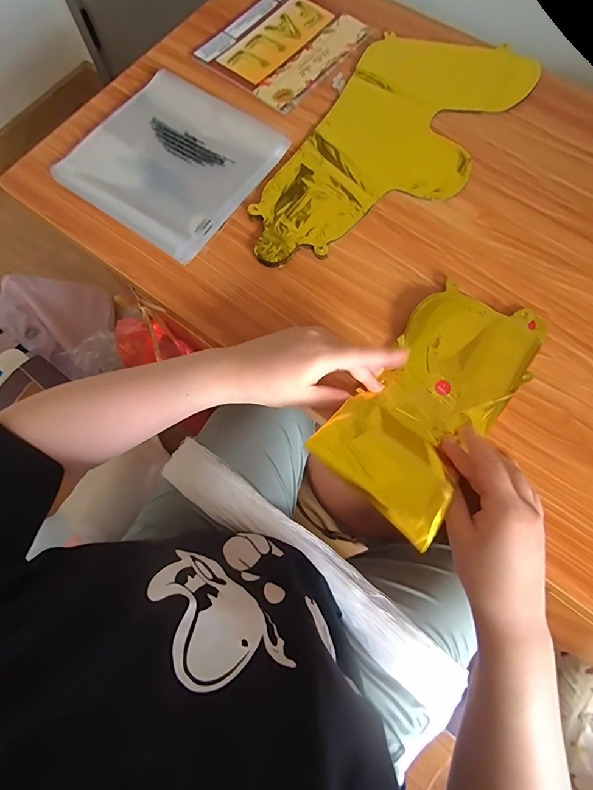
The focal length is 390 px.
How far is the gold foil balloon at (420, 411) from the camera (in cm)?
37.4
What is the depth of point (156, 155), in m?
0.465
